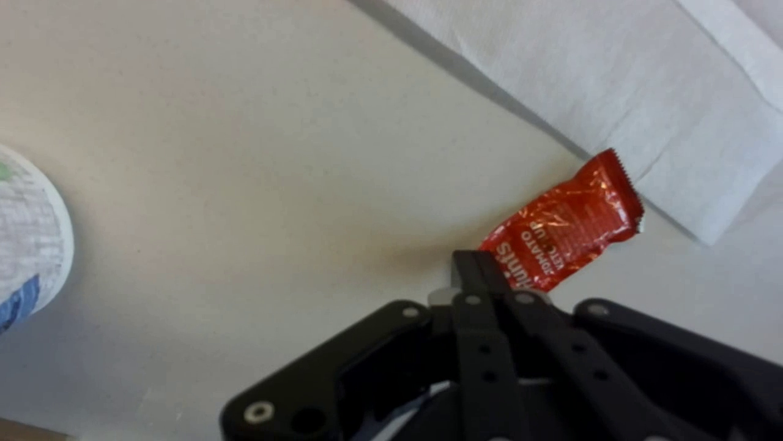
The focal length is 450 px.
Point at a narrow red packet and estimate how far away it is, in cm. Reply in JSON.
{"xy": [585, 215], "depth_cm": 17.0}
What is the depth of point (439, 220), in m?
0.17
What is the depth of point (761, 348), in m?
0.21
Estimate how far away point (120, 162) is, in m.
0.15
